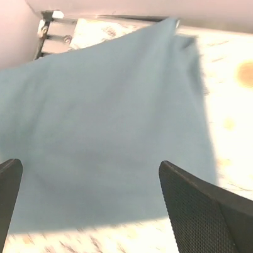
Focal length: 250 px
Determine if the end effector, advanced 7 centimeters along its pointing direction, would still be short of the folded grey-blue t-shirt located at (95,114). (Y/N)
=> Y
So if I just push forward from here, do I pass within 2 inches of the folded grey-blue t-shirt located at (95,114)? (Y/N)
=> N
